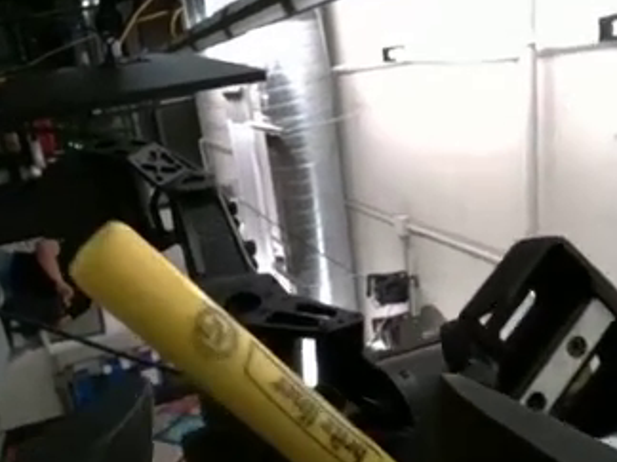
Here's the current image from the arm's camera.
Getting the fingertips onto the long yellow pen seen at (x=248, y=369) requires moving 1 cm left, 2 cm up and 2 cm back.
